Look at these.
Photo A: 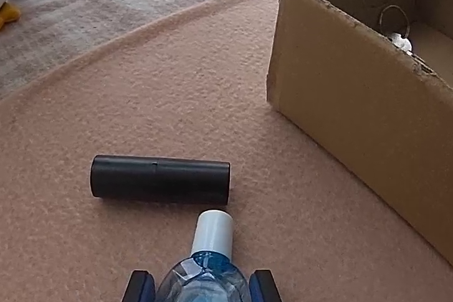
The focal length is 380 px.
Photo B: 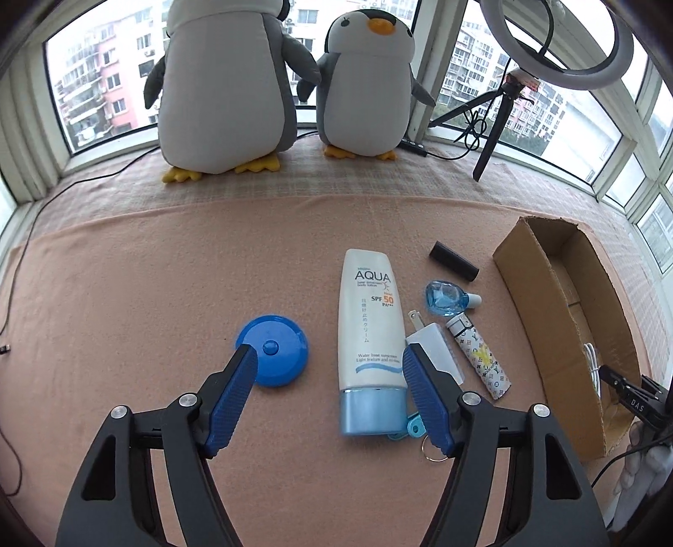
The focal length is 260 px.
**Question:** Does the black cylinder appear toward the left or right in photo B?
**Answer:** right

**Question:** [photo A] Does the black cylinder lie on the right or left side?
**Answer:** left

